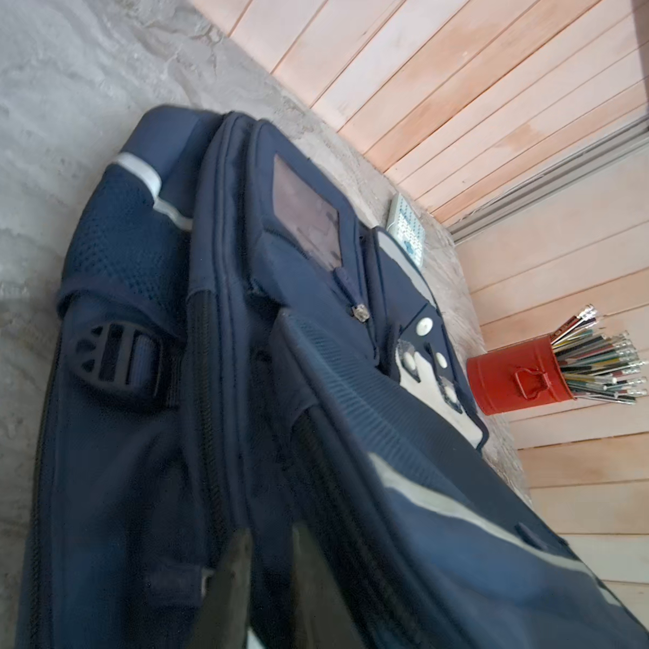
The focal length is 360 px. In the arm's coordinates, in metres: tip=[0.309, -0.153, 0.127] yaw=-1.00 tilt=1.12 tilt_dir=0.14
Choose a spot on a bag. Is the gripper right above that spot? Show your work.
Bag: pixel (246, 436)
Going straight down, the gripper lands at: (196, 545)
Error right in the image ≈ 0.010 m
Error up in the image ≈ 0.033 m
Image right, in the arm's axes = (cos(yaw), sin(yaw)) = (cos(-1.00), sin(-1.00)) = (0.540, -0.841)
Image up, in the arm's axes = (-sin(yaw), cos(yaw)) = (0.841, 0.540)
Move = error right × image right + error up × image up = 0.010 × (0.540, -0.841) + 0.033 × (0.841, 0.540) = (0.033, 0.009) m
Goal = tip + move = (0.309, -0.153) + (0.033, 0.009) = (0.342, -0.144) m
Distance to move = √(0.033² + 0.009²) = 0.034 m
Lined up (within 0.02 m)? 0.034 ≥ 0.02, so no
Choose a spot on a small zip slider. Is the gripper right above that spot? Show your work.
Small zip slider: pixel (362, 314)
Going straight down, the gripper lands at: (196, 545)
Error right in the image ≈ 0.114 m
Error up in the image ≈ 0.126 m
Image right, in the arm's axes = (cos(yaw), sin(yaw)) = (cos(-1.00), sin(-1.00)) = (0.540, -0.841)
Image up, in the arm's axes = (-sin(yaw), cos(yaw)) = (0.841, 0.540)
Move = error right × image right + error up × image up = 0.114 × (0.540, -0.841) + 0.126 × (0.841, 0.540) = (0.168, -0.028) m
Goal = tip + move = (0.309, -0.153) + (0.168, -0.028) = (0.477, -0.181) m
Distance to move = √(0.168² + (-0.028)²) = 0.170 m
Lined up (within 0.02 m)? 0.170 ≥ 0.02, so no
